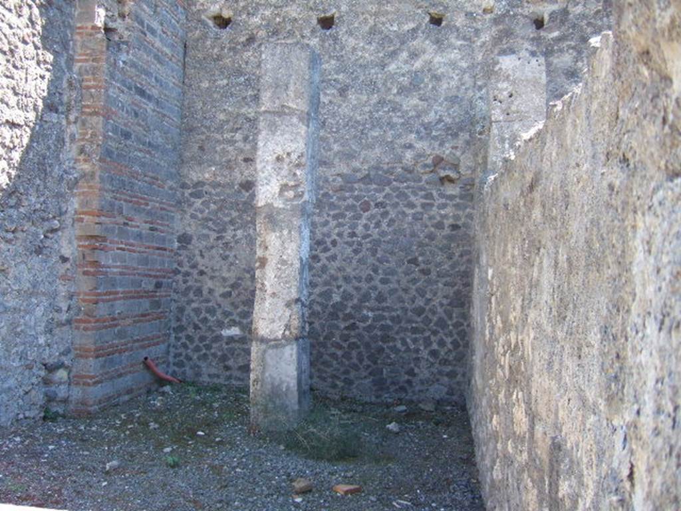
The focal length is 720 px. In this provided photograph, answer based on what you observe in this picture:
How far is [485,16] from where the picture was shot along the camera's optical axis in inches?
300

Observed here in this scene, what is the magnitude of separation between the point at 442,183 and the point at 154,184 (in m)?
3.00

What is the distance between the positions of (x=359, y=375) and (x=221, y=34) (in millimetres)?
4065

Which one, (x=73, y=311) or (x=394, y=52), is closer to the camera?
(x=73, y=311)

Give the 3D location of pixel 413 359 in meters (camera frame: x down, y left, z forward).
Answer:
(1.10, -0.77, 7.62)

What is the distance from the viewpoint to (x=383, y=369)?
766cm

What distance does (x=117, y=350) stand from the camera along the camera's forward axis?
22.2 ft

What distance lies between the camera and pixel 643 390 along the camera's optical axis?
4.51ft

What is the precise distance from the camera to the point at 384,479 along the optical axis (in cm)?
503

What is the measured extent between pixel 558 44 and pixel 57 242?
5139mm

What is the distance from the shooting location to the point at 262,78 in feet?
20.1

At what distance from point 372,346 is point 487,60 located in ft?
10.4

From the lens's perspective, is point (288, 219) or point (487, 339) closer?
point (487, 339)

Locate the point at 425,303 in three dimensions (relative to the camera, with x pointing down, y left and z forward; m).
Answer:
(0.51, -0.90, 7.64)

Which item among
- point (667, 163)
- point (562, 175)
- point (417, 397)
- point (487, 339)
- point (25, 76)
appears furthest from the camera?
point (417, 397)

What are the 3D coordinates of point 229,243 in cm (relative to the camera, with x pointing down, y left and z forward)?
(-13, 122, 793)

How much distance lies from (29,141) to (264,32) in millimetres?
3114

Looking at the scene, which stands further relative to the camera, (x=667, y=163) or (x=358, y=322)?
(x=358, y=322)

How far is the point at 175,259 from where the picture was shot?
794 centimetres

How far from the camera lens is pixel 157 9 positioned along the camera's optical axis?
7.41m

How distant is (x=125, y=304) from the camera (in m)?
6.93

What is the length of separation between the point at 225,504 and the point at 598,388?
3.30 meters

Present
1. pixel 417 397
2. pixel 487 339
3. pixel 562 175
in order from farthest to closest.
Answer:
pixel 417 397
pixel 487 339
pixel 562 175
